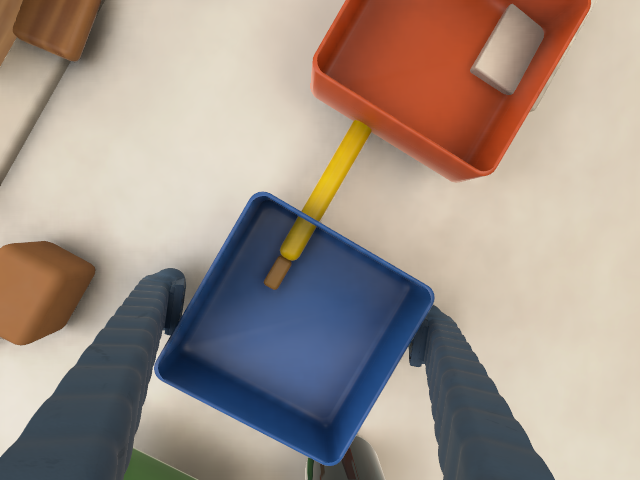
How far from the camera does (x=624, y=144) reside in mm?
326

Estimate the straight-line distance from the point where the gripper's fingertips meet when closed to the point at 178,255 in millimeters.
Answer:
119

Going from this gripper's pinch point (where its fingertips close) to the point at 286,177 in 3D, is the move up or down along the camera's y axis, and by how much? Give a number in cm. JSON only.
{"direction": "up", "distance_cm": 11.9}

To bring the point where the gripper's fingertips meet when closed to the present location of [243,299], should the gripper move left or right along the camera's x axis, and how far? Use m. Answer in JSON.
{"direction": "left", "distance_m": 0.041}

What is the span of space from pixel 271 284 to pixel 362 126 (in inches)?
5.28

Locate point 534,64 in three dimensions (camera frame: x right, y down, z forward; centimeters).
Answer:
(15.9, -13.0, 25.5)

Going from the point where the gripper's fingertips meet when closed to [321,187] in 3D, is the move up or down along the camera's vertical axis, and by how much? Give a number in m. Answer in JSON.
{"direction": "up", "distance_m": 0.102}

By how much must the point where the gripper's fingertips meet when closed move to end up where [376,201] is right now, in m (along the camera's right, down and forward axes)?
(0.069, -0.098, 0.018)

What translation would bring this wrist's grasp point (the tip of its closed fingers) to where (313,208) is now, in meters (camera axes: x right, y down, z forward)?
(0.013, -0.086, -0.046)

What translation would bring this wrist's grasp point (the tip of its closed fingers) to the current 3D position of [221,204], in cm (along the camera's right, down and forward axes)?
(-7.0, -9.5, 0.9)

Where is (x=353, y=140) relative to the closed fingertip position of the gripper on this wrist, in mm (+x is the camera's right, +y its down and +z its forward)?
(42, -136, -44)

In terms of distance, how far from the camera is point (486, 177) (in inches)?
12.57

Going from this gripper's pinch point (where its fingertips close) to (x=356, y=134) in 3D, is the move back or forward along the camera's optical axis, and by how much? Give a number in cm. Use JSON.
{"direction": "back", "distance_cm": 4.4}

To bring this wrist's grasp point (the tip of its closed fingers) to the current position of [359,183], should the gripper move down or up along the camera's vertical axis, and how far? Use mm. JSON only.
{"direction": "up", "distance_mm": 115}

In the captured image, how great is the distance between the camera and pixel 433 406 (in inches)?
6.79

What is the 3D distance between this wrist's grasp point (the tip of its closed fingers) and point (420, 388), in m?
0.141

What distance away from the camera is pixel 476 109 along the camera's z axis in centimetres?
26.7

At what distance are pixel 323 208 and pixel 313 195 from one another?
0.039 feet

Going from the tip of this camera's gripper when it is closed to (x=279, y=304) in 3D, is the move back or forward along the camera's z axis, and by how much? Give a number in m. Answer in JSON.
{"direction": "back", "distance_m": 0.031}
